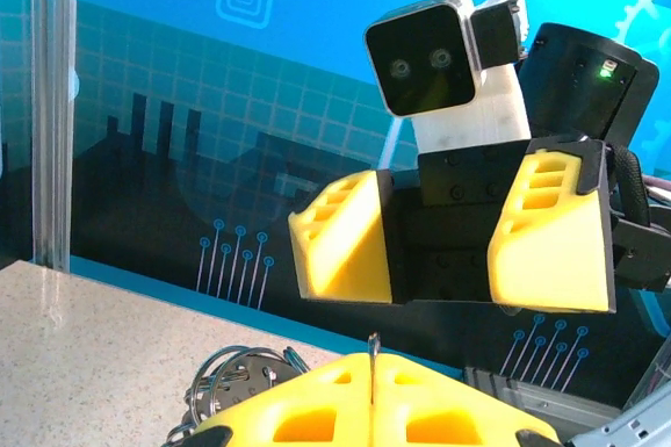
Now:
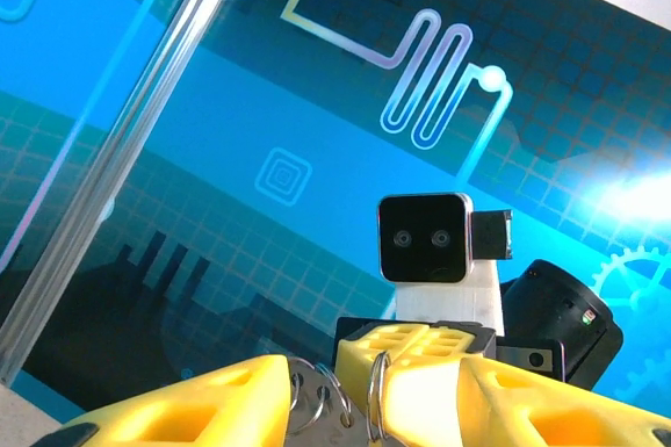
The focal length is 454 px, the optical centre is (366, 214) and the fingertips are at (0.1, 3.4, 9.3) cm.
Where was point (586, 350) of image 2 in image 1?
[616, 102]
